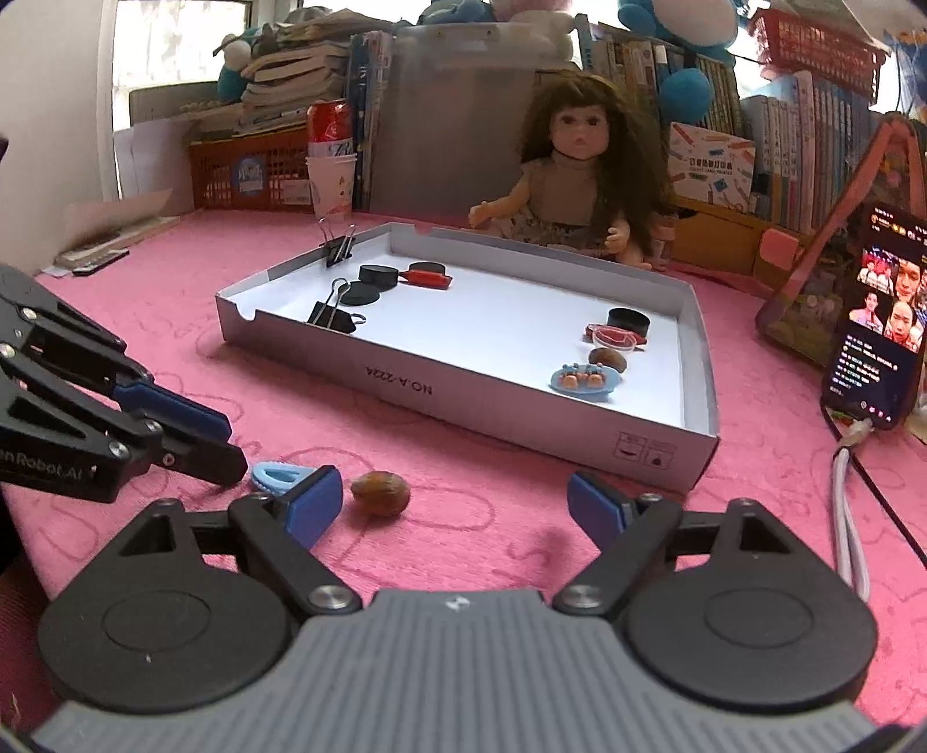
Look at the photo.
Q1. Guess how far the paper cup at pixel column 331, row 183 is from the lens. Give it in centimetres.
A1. roughly 55.5cm

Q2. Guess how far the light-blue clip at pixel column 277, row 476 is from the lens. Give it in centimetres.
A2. roughly 16.5cm

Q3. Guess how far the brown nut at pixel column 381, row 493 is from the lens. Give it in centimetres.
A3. roughly 15.8cm

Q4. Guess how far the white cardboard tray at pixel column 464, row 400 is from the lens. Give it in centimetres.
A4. roughly 20.1cm

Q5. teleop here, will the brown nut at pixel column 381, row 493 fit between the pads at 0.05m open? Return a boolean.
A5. true

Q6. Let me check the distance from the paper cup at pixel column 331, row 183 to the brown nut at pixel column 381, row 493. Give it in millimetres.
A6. roughly 528mm

